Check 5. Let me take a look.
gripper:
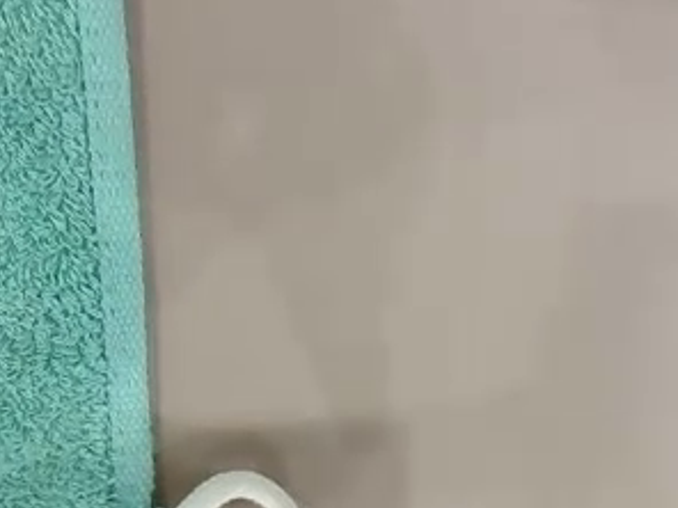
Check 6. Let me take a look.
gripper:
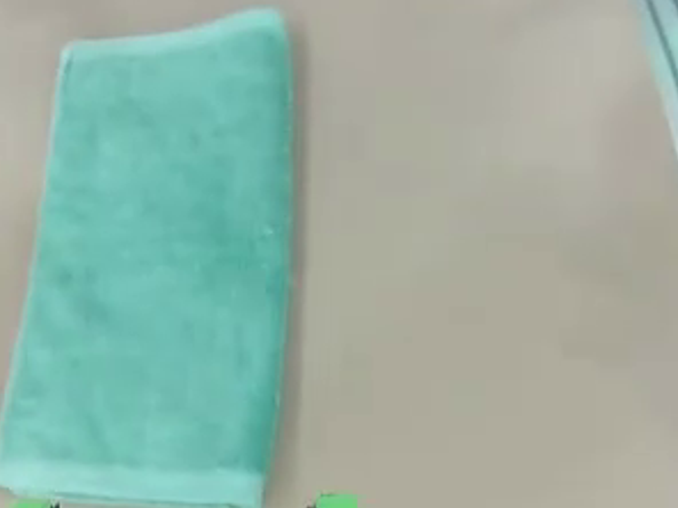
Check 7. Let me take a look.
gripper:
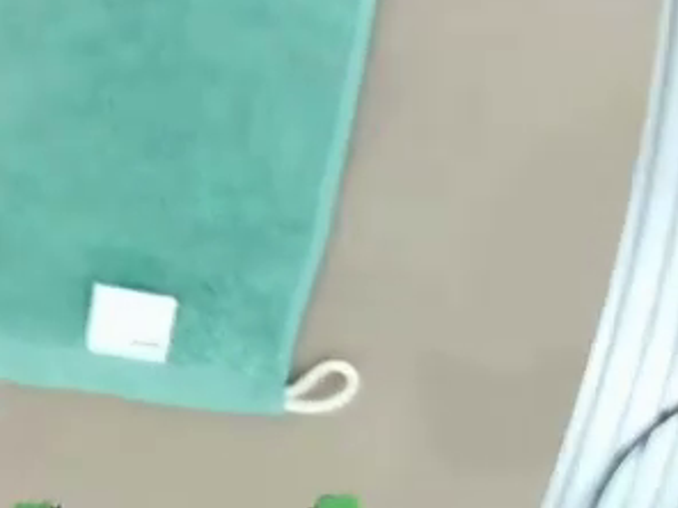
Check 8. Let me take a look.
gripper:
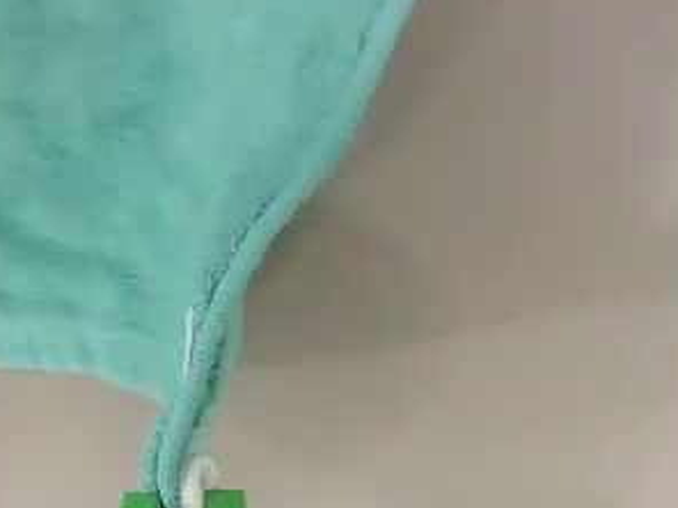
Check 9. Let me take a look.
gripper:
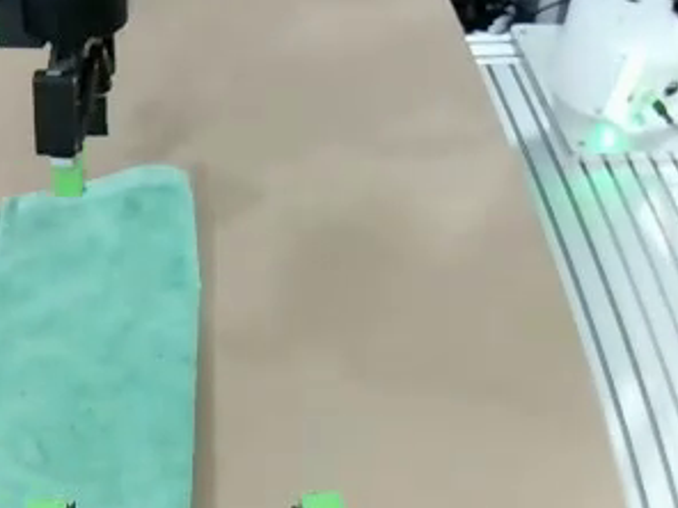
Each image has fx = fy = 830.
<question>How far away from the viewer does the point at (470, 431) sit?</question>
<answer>Its depth is about 51.9 centimeters.</answer>
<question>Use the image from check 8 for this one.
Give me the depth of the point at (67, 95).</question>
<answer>Roughly 26.1 centimeters.</answer>
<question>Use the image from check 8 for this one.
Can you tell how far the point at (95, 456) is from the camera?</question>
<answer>Approximately 30.8 centimeters.</answer>
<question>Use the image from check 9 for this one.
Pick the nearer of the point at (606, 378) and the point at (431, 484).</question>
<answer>It's the point at (431, 484).</answer>
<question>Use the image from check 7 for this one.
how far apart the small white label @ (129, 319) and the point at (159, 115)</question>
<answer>Best guess: 8.2 centimeters.</answer>
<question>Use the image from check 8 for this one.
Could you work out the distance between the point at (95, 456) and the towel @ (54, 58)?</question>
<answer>Just about 15.4 centimeters.</answer>
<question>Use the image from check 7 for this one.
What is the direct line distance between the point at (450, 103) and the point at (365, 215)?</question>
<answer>Around 6.2 centimeters.</answer>
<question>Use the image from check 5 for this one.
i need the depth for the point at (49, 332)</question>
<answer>It's about 13.8 centimeters away.</answer>
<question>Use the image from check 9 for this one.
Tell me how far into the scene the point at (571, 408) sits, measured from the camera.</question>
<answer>53.1 centimeters.</answer>
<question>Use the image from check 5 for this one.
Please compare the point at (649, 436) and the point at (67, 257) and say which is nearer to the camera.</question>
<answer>That would be the point at (67, 257).</answer>
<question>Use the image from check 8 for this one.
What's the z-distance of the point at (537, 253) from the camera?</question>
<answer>Estimated at 26.7 centimeters.</answer>
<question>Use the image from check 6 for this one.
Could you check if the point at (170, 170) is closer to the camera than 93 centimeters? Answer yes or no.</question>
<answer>Yes</answer>
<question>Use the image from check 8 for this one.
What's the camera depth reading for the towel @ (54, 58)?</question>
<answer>Somewhere near 25.7 centimeters.</answer>
